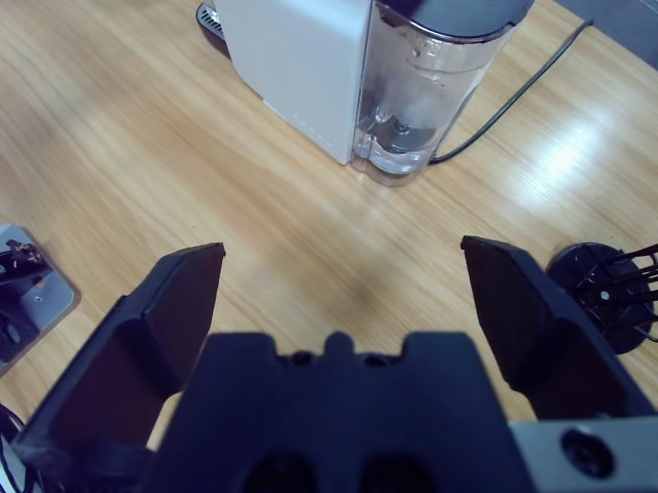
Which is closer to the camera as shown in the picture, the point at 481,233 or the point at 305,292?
the point at 305,292

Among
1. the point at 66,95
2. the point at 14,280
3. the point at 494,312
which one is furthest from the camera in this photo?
the point at 66,95

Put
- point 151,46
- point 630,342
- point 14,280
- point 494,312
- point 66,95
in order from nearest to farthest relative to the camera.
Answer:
1. point 494,312
2. point 14,280
3. point 630,342
4. point 66,95
5. point 151,46

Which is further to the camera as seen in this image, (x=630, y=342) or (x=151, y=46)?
(x=151, y=46)

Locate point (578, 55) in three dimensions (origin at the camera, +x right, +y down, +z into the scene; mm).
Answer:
(322, -275, 396)

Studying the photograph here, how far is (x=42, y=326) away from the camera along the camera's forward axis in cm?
26.2

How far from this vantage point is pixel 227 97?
34.9 centimetres

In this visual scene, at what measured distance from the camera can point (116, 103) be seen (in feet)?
1.115

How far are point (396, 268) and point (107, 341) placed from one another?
0.850 ft

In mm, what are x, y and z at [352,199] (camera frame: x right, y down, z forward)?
(15, -65, 320)

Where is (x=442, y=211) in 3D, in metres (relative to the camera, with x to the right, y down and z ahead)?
(0.110, -0.053, 0.322)

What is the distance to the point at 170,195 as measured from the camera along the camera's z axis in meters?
0.311

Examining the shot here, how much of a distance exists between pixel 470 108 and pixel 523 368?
1.201 feet

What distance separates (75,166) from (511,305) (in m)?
0.412

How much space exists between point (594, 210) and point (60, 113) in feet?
1.979

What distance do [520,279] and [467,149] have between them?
308 mm

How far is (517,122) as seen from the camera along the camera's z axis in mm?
359

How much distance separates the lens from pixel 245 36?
28.1 centimetres

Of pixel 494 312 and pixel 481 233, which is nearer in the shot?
pixel 494 312

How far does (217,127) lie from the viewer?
0.337m

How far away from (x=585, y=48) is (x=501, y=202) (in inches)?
11.34

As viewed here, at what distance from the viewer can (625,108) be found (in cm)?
37.5

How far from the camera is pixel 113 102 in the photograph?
0.340 metres
